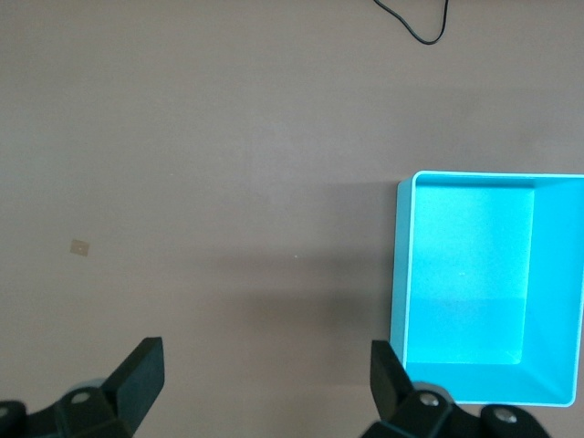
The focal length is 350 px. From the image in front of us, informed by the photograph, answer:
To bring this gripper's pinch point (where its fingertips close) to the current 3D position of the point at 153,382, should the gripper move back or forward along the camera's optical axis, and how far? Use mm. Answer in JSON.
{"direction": "back", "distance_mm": 24}

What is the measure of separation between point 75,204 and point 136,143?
0.469 ft

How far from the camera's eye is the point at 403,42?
54.7 cm

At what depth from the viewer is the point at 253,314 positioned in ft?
1.91

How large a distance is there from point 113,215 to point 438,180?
51.3 cm

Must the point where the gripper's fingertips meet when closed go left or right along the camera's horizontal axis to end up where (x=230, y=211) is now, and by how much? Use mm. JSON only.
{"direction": "left", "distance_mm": 92}

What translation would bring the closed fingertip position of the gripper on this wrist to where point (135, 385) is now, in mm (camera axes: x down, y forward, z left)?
(-2, -41, 45)

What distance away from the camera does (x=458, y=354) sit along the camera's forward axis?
22.91 inches

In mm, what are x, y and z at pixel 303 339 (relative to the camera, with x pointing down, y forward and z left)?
(198, 585, -15)

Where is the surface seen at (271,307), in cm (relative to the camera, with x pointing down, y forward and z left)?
(14.2, 58.1, 3.8)

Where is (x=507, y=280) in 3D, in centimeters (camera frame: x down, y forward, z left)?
(9.8, 57.3, -34.9)

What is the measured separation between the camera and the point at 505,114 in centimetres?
55.5

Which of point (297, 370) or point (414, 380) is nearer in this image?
point (414, 380)

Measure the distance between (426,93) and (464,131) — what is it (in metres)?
0.09

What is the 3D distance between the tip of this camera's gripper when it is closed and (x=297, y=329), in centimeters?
43.7

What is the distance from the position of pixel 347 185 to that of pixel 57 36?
51.4cm

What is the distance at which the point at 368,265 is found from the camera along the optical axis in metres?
0.57

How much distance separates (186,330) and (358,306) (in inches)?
11.30

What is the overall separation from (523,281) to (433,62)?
382 millimetres

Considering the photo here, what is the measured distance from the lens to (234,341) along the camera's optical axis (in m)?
0.59

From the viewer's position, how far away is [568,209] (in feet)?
1.62

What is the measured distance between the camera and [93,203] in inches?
22.44

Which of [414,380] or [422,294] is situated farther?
[422,294]

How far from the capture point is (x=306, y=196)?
0.57 metres
